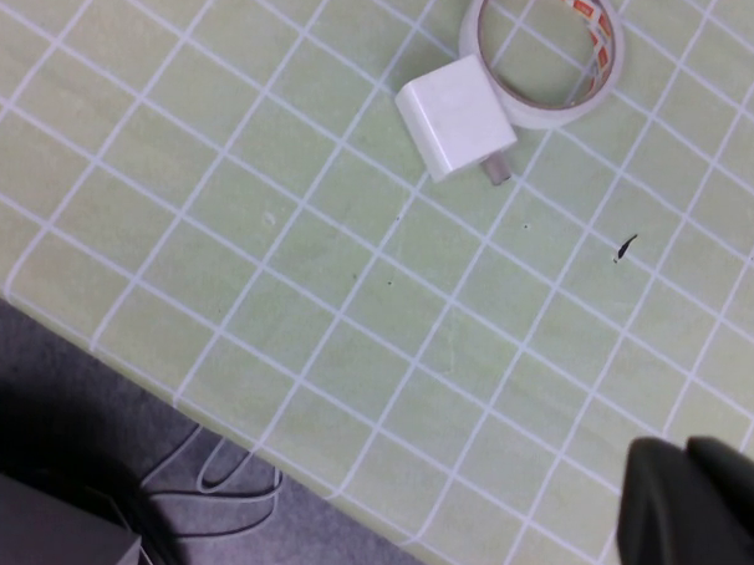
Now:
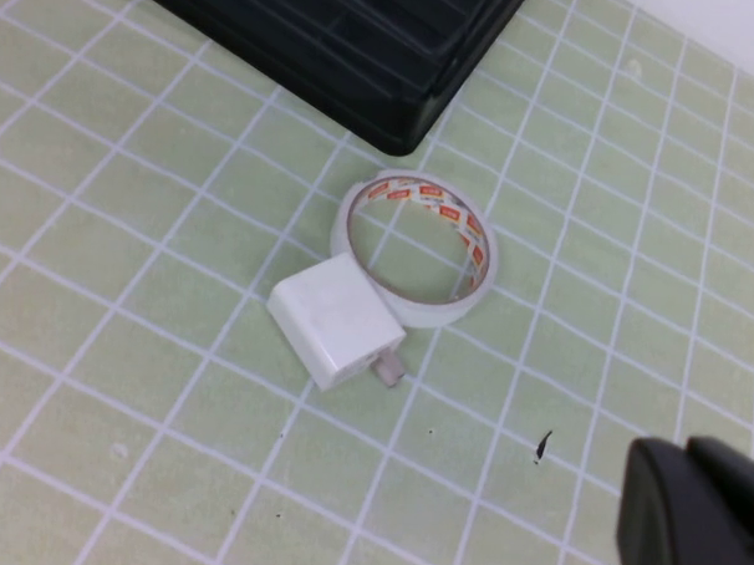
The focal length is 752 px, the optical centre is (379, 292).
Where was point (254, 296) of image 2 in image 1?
[384, 88]
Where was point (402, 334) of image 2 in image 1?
[514, 139]
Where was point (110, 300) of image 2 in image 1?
[261, 84]
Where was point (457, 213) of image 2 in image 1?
[590, 9]
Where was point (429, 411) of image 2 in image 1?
[528, 208]
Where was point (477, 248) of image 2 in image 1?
[603, 49]
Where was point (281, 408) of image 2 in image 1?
[399, 195]
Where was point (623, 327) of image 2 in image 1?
[733, 140]
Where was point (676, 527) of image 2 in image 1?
on the gripper
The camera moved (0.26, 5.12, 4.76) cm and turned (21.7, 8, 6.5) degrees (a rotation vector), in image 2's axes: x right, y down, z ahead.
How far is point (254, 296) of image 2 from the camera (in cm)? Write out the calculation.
In image 1: (384, 88)
Lens distortion: small
Corrected for the turn = (384, 88) rotated by (-21.7, -8, -6.5) degrees = (272, 384)
Disparity in y = 384 - 296 = 88 px
Pixels from centre = 384 - 292 = 92 px
Depth = (focal length * move down - pixels from centre * move ahead) / disparity = (752 * 5.12 - 92 * 4.76) / 88 = (3850.24 - 437.92) / 88 = 3412.32 / 88 = 38.8 cm
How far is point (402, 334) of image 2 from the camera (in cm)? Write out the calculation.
In image 1: (514, 139)
Lens distortion: small
Corrected for the turn = (514, 139) rotated by (-21.7, -8, -6.5) degrees = (404, 419)
Disparity in y = 419 - 334 = 85 px
Pixels from centre = 419 - 292 = 127 px
Depth = (focal length * move down - pixels from centre * move ahead) / disparity = (752 * 5.12 - 127 * 4.76) / 85 = (3850.24 - 604.52) / 85 = 3245.72 / 85 = 38.2 cm
